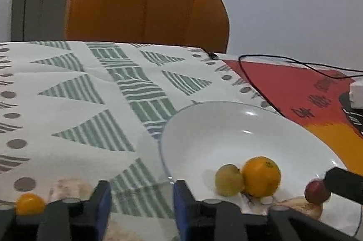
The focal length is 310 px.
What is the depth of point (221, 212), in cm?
9.7
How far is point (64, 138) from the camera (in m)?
0.29
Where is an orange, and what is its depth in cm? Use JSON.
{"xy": [261, 175], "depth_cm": 25.4}
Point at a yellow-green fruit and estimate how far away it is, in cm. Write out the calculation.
Position in the image: (229, 179)
Endpoints: (214, 184), (242, 177)
Span in the image = √((242 − 214)² + (184 − 177)²) = 29 px
Physical span ≈ 2.5 cm
Depth = focal length × physical span ÷ span in the image = 310 × 2.5 ÷ 29 = 26.7 cm
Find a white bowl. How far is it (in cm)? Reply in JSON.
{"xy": [246, 128], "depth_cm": 33.8}
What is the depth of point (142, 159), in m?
0.29
